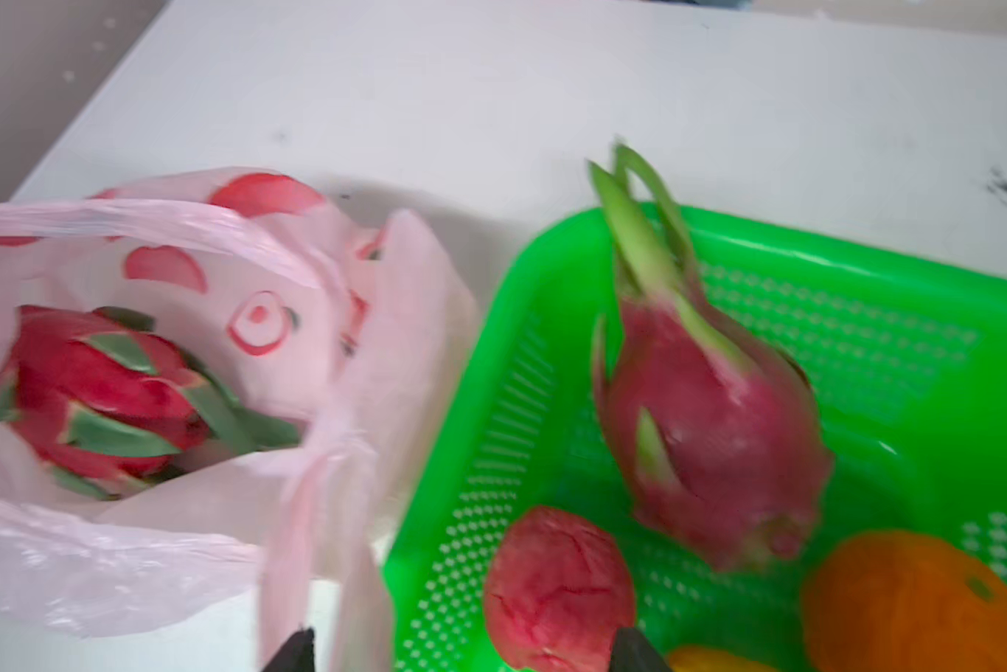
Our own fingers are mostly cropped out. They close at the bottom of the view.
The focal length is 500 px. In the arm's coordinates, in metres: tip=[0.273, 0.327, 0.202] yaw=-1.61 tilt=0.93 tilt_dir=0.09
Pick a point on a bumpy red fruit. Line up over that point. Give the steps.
Bumpy red fruit: at (559, 594)
Spot straight below the gripper: (519, 642)
Gap right in the image: about 0.018 m
Gap up in the image: about 0.018 m
Image right, in the arm's axes = (cos(yaw), sin(yaw)) = (cos(-1.61), sin(-1.61)) = (-0.039, -0.999)
Image up, in the arm's axes = (-sin(yaw), cos(yaw)) = (0.999, -0.039)
Move = gap right * image right + gap up * image up = 0.018 * (-0.039, -0.999) + 0.018 * (0.999, -0.039) = (0.017, -0.019) m
Goal = tip + move = (0.273, 0.327) + (0.017, -0.019) = (0.290, 0.308) m
Length of the move = sqrt(0.017^2 + (-0.019)^2) = 0.025 m
Lined up to begin with (within 0.02 m)? 0.025 >= 0.02, so no
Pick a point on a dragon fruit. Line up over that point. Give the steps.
Dragon fruit: at (707, 406)
Spot straight below the gripper: (519, 642)
Gap right in the image: about 0.083 m
Gap up in the image: about 0.082 m
Image right, in the arm's axes = (cos(yaw), sin(yaw)) = (cos(-1.61), sin(-1.61)) = (-0.039, -0.999)
Image up, in the arm's axes = (-sin(yaw), cos(yaw)) = (0.999, -0.039)
Move = gap right * image right + gap up * image up = 0.083 * (-0.039, -0.999) + 0.082 * (0.999, -0.039) = (0.079, -0.086) m
Goal = tip + move = (0.273, 0.327) + (0.079, -0.086) = (0.352, 0.241) m
Length of the move = sqrt(0.079^2 + (-0.086)^2) = 0.117 m
Lined up to begin with (within 0.02 m)? 0.117 >= 0.02, so no
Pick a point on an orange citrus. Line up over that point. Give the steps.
Orange citrus: at (923, 637)
Spot straight below the gripper: (519, 642)
Gap right in the image: about 0.152 m
Gap up in the image: about 0.004 m
Image right, in the arm's axes = (cos(yaw), sin(yaw)) = (cos(-1.61), sin(-1.61)) = (-0.039, -0.999)
Image up, in the arm's axes = (-sin(yaw), cos(yaw)) = (0.999, -0.039)
Move = gap right * image right + gap up * image up = 0.152 * (-0.039, -0.999) + 0.004 * (0.999, -0.039) = (-0.002, -0.152) m
Goal = tip + move = (0.273, 0.327) + (-0.002, -0.152) = (0.271, 0.175) m
Length of the move = sqrt((-0.002)^2 + (-0.152)^2) = 0.152 m
Lined up to begin with (within 0.02 m)? 0.152 >= 0.02, so no
